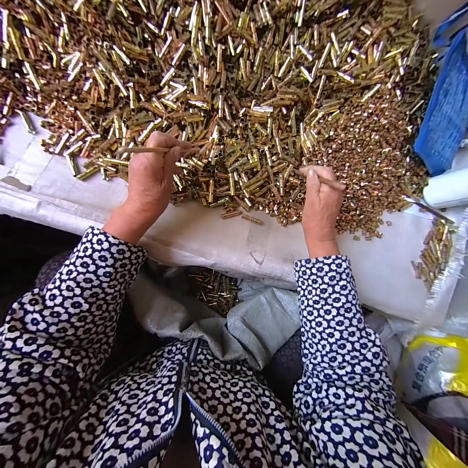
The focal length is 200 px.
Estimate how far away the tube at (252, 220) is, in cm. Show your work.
Opposite edges: (241, 215), (263, 224)
Real size ≈ 4.5 cm
Size in the image = √((263 - 241)² + (224 - 215)²) = 24 px
Depth = focal length · real size / size in the image = 200 · 4.5 / 24 = 37.5 cm
